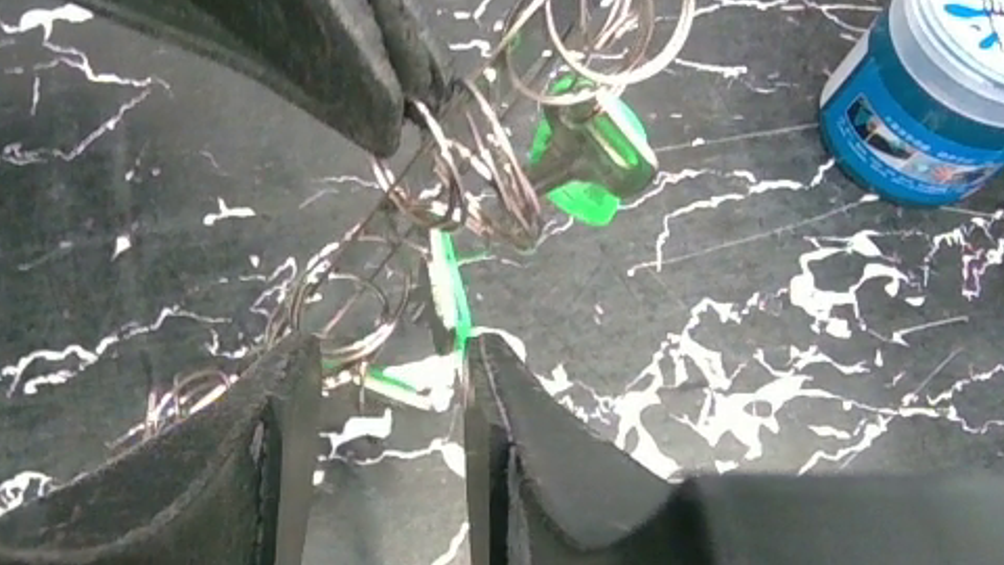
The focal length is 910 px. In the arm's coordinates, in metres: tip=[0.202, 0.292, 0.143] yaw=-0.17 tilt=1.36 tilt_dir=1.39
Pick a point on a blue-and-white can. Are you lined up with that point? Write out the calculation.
Blue-and-white can: at (990, 51)
Going straight down, the gripper lands at: (377, 512)
Error right in the picture ~ 0.173 m
Error up in the picture ~ 0.114 m
Picture right, in the arm's axes = (cos(yaw), sin(yaw)) = (cos(-0.17), sin(-0.17)) = (0.986, -0.169)
Picture up, in the arm's axes = (-sin(yaw), cos(yaw)) = (0.169, 0.986)
Move = error right * picture right + error up * picture up = 0.173 * (0.986, -0.169) + 0.114 * (0.169, 0.986) = (0.190, 0.083) m
Goal = tip + move = (0.202, 0.292) + (0.190, 0.083) = (0.392, 0.375) m
Length of the move = sqrt(0.190**2 + 0.083**2) = 0.207 m
Lined up (within 0.02 m)? 0.207 >= 0.02, so no
